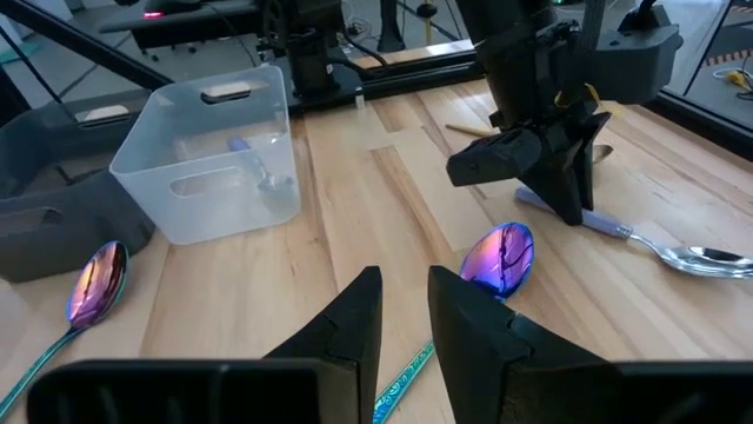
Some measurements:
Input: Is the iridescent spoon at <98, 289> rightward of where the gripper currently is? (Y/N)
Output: N
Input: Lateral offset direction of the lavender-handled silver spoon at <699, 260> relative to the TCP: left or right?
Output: right
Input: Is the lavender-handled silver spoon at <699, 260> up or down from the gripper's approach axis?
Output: down
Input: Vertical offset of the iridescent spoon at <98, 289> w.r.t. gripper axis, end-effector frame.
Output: down 3.7 inches
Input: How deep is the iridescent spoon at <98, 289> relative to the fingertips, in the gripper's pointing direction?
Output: ~5.8 inches
